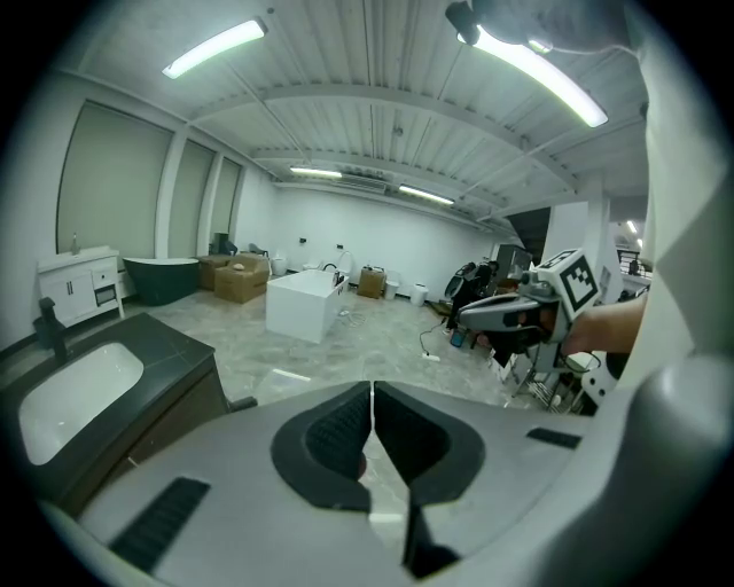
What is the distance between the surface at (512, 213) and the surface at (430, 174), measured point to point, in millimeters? approx 2052 millimeters
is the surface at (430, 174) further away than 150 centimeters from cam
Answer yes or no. Yes.
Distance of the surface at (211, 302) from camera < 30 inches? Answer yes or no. No.
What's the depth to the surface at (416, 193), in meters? The camera is 3.232 meters from the surface at (416, 193).
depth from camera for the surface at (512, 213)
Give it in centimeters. Roughly 301.0 centimeters.
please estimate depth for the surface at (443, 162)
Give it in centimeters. 243.2 centimeters.
